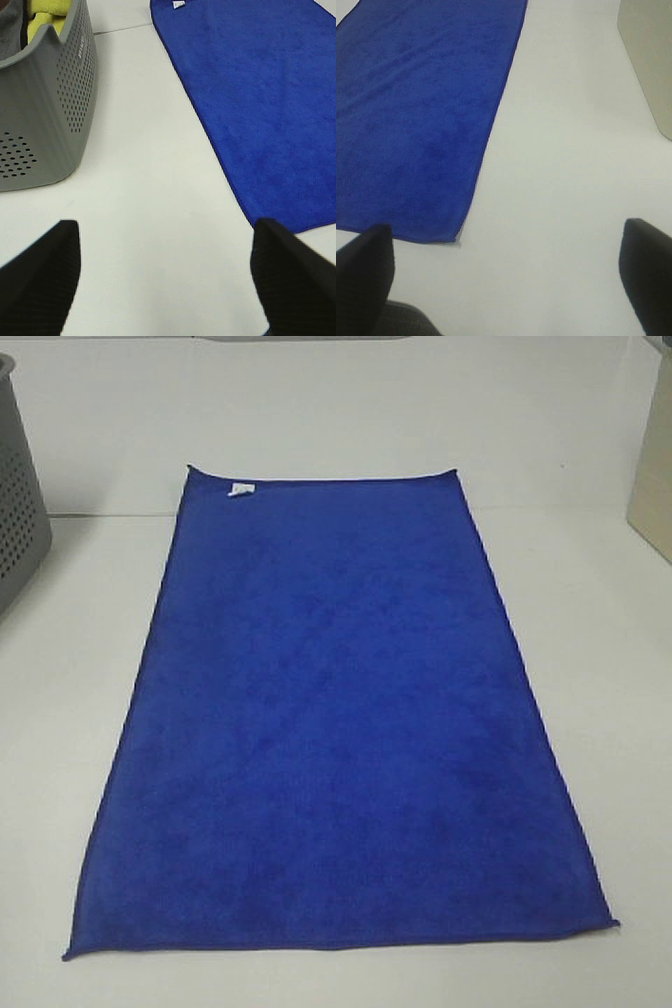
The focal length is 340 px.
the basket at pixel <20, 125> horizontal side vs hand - left
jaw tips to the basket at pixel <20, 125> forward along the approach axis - 250 mm
